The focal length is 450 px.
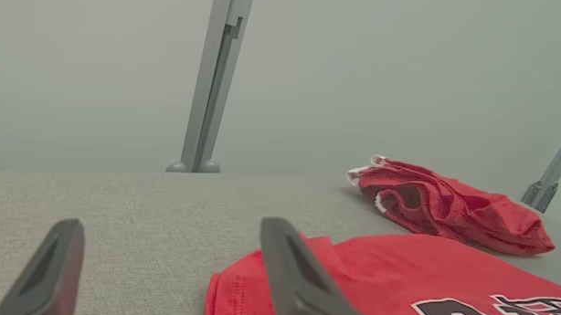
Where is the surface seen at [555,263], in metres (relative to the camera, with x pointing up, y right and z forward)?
(-0.114, 0.288, 0.543)

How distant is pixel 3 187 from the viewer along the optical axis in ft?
1.195

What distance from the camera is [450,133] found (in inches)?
43.22

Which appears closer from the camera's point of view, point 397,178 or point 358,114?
point 397,178

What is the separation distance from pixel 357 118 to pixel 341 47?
16.1cm

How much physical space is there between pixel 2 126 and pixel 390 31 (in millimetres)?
697

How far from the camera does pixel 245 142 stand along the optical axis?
870 mm

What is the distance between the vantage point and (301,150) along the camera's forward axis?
93.8cm

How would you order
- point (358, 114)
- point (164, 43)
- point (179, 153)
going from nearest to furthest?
1. point (164, 43)
2. point (179, 153)
3. point (358, 114)

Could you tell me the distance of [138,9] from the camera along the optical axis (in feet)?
2.131

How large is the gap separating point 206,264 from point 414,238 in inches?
6.82

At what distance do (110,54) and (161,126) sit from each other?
15.5 cm

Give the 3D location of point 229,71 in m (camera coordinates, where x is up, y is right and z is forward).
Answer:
(0.146, -0.086, 0.782)

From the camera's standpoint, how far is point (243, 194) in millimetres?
478

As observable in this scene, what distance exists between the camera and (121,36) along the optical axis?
0.653m

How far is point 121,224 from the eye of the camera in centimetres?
35.6

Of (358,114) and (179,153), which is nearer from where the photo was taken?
(179,153)

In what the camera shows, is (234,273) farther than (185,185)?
No

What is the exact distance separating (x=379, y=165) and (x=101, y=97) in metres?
0.421

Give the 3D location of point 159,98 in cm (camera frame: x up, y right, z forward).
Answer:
(9.8, -19.7, 73.0)

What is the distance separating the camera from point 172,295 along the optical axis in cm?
29.4

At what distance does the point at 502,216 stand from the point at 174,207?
12.12 inches

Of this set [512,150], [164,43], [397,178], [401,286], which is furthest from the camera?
[512,150]
